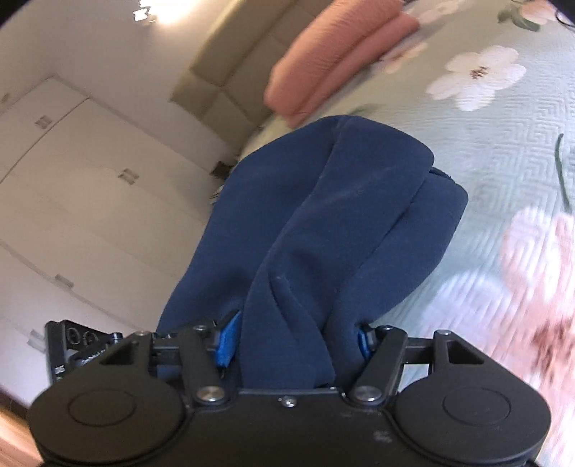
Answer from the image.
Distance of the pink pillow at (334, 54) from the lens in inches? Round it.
26 inches
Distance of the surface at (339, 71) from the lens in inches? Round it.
28 inches
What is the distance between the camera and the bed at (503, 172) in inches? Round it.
8 inches
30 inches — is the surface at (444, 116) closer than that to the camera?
yes
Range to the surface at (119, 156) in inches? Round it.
64 inches
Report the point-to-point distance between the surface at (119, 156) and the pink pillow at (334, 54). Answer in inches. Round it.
67 inches
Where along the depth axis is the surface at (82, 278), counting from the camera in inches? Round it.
48 inches
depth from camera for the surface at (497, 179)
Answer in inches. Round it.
8 inches
